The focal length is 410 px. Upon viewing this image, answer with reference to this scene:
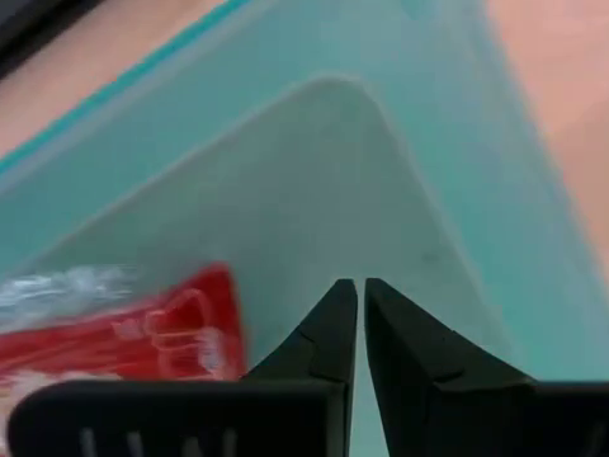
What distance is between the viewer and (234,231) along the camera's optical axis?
13.8 cm

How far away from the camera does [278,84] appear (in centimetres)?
12.8

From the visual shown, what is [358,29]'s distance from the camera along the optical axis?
0.406ft

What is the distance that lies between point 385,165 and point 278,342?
71mm

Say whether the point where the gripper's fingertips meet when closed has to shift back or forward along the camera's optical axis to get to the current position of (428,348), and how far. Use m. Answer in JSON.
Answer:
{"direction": "back", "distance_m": 0.042}

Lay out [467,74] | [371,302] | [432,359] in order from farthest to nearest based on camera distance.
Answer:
[467,74] → [371,302] → [432,359]

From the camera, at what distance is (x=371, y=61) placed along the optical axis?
0.125 m

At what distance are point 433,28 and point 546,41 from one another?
0.035 meters

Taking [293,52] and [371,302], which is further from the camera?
[293,52]

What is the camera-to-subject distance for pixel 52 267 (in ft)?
0.470

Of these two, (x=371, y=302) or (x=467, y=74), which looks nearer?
(x=371, y=302)

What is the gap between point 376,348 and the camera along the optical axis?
0.090m

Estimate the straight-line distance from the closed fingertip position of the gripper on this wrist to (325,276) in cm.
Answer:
3.2

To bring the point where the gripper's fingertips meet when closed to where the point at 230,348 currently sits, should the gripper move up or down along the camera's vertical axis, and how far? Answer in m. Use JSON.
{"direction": "down", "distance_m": 0.021}

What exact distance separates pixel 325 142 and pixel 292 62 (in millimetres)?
26

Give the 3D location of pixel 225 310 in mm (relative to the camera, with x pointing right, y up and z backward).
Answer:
(-27, -28, -141)

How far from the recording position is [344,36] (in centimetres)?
12.4

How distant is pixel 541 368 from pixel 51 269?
0.176 metres

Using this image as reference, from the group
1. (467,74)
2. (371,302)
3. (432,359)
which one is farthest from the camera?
(467,74)

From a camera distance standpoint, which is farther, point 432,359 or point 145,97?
point 145,97

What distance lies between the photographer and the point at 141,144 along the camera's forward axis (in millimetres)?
134

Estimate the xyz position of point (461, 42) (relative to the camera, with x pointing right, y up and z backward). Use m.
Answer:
(0.048, 0.057, -0.123)

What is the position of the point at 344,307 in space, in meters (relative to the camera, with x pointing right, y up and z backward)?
(0.009, -0.017, -0.087)

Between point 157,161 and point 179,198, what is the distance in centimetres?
1.3

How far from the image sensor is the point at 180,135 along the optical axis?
0.133 metres

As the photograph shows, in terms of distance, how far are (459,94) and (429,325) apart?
0.082 m

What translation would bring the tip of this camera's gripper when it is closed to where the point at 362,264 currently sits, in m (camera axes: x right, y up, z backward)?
(0.004, 0.008, -0.030)
